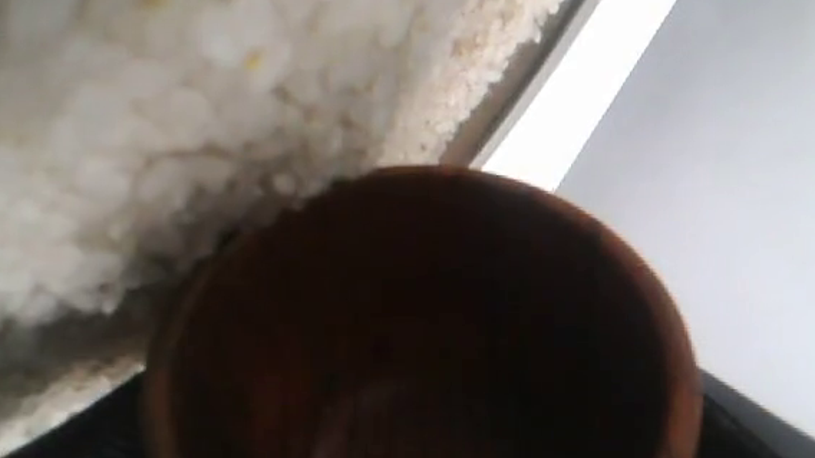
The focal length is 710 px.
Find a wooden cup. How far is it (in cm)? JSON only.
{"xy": [424, 399], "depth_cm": 13.8}
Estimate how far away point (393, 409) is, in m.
0.14
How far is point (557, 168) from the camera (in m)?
0.37
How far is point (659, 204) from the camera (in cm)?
40.5
